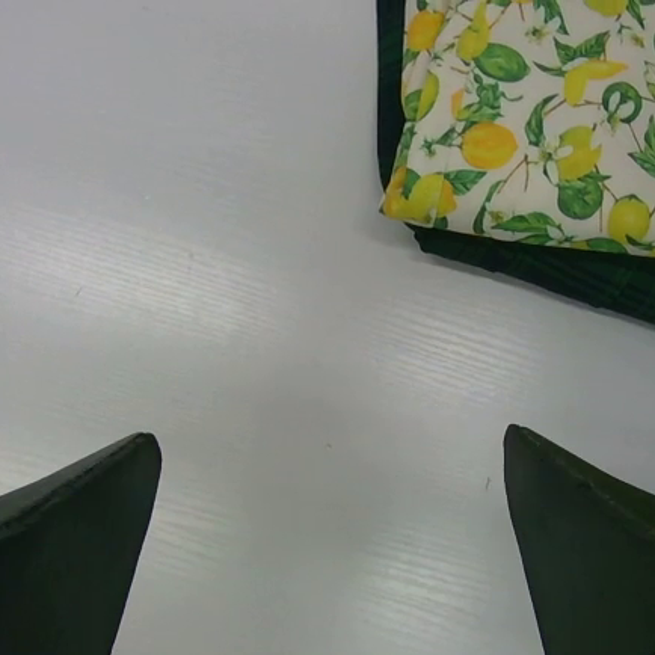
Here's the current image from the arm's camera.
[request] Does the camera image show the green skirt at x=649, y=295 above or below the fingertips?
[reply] Above.
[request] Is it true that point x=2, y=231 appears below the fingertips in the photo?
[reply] No.
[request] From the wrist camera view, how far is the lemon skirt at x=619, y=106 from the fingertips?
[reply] 213 mm.
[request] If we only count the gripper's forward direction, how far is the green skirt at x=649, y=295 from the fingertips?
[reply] 139 mm.
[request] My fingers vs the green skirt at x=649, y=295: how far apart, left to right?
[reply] Right by 158 mm.
